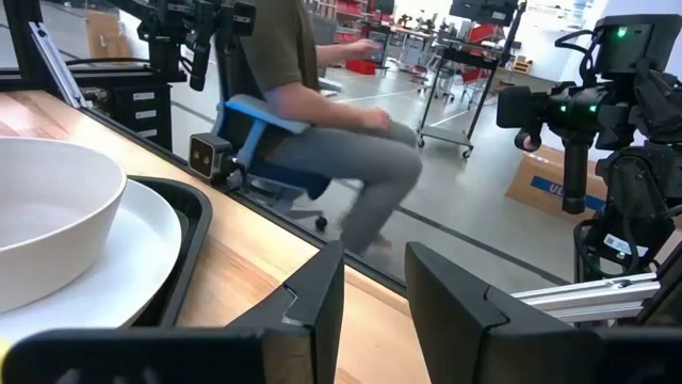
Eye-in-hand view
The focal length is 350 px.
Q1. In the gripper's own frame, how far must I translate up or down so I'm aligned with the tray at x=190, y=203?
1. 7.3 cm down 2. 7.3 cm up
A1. 1

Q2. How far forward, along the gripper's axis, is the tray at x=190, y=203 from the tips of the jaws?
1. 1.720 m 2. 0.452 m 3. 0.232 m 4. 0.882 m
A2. 3

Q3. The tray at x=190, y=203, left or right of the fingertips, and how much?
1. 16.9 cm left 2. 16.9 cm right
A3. 1

